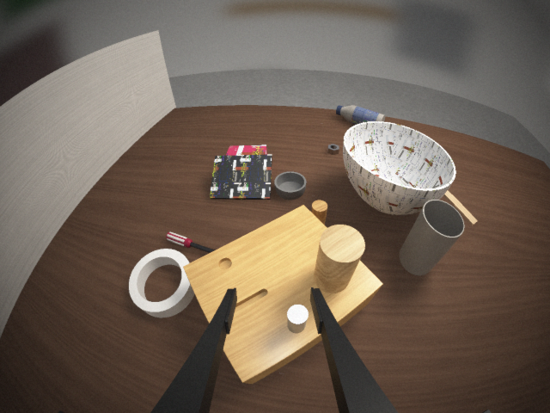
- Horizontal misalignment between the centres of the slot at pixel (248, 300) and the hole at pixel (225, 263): 5.6 centimetres
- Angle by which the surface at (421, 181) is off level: 54°
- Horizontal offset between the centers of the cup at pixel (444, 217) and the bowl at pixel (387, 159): 14.3 centimetres
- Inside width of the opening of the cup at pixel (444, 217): 6.4 centimetres
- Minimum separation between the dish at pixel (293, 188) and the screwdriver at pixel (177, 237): 15.1 centimetres
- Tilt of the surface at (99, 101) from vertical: 0°
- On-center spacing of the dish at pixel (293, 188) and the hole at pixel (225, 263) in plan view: 21.6 centimetres
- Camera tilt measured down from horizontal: 46°
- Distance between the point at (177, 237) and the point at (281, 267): 19.7 centimetres
